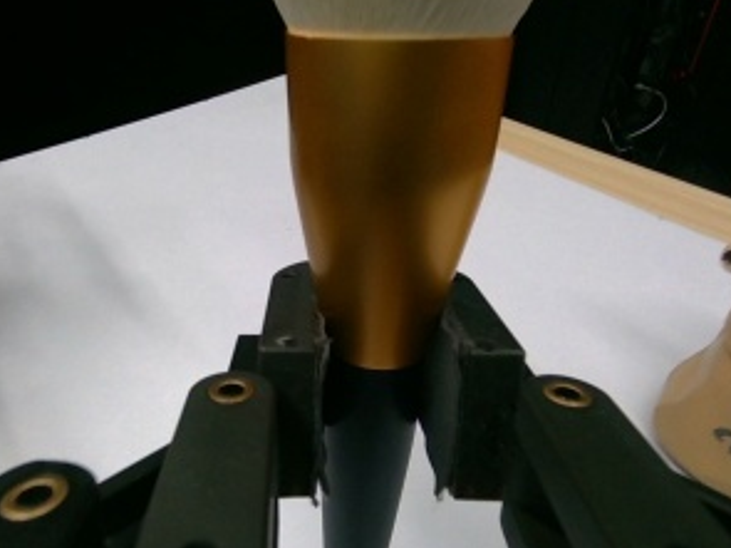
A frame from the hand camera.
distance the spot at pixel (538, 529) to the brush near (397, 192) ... 5 cm.
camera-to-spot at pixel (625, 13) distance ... 117 cm.
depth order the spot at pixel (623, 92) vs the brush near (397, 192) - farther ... The spot at pixel (623, 92).
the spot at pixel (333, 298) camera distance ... 8 cm.
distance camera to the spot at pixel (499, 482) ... 8 cm.
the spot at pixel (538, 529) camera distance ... 7 cm.
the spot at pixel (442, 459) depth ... 8 cm.
